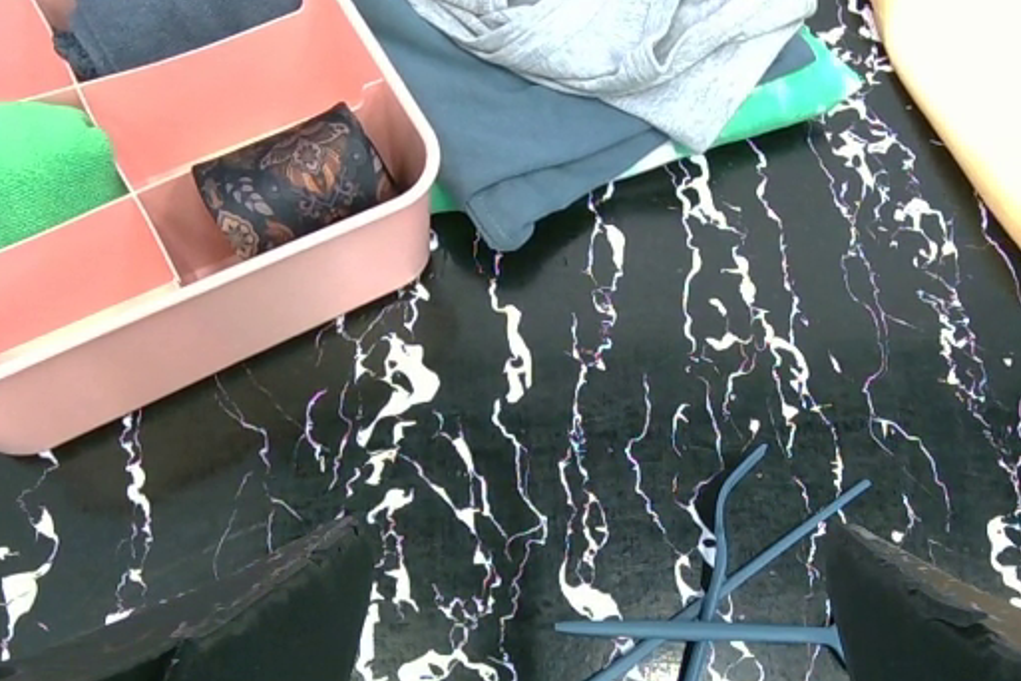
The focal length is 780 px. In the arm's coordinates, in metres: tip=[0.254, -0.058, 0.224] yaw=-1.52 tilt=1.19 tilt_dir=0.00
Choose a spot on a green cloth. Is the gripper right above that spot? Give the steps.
Green cloth: at (42, 162)
Spot straight below the gripper: (542, 632)
Gap right in the image ≈ -0.207 m
Gap up in the image ≈ 0.167 m
Image right, in the arm's axes = (cos(yaw), sin(yaw)) = (cos(-1.52), sin(-1.52)) = (0.051, -0.999)
Image up, in the arm's axes = (-sin(yaw), cos(yaw)) = (0.999, 0.051)
Move = gap right × image right + gap up × image up = -0.207 × (0.051, -0.999) + 0.167 × (0.999, 0.051) = (0.156, 0.215) m
Goal = tip + move = (0.254, -0.058) + (0.156, 0.215) = (0.410, 0.157) m
Length of the move = √(0.156² + 0.215²) = 0.266 m
Lined up (within 0.02 m)? 0.266 ≥ 0.02, so no
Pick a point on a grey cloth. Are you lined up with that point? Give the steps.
Grey cloth: at (148, 8)
Spot straight below the gripper: (542, 632)
Gap right in the image ≈ -0.183 m
Gap up in the image ≈ 0.246 m
Image right, in the arm's axes = (cos(yaw), sin(yaw)) = (cos(-1.52), sin(-1.52)) = (0.051, -0.999)
Image up, in the arm's axes = (-sin(yaw), cos(yaw)) = (0.999, 0.051)
Move = gap right × image right + gap up × image up = -0.183 × (0.051, -0.999) + 0.246 × (0.999, 0.051) = (0.236, 0.195) m
Goal = tip + move = (0.254, -0.058) + (0.236, 0.195) = (0.490, 0.137) m
Length of the move = √(0.236² + 0.195²) = 0.306 m
Lined up (within 0.02 m)? 0.306 ≥ 0.02, so no
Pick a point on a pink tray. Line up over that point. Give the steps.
Pink tray: at (68, 343)
Spot straight below the gripper: (542, 632)
Gap right in the image ≈ -0.182 m
Gap up in the image ≈ 0.091 m
Image right, in the arm's axes = (cos(yaw), sin(yaw)) = (cos(-1.52), sin(-1.52)) = (0.051, -0.999)
Image up, in the arm's axes = (-sin(yaw), cos(yaw)) = (0.999, 0.051)
Move = gap right × image right + gap up × image up = -0.182 × (0.051, -0.999) + 0.091 × (0.999, 0.051) = (0.082, 0.186) m
Goal = tip + move = (0.254, -0.058) + (0.082, 0.186) = (0.336, 0.128) m
Length of the move = √(0.082² + 0.186²) = 0.203 m
Lined up before the move (within 0.02 m)? 0.203 ≥ 0.02, so no
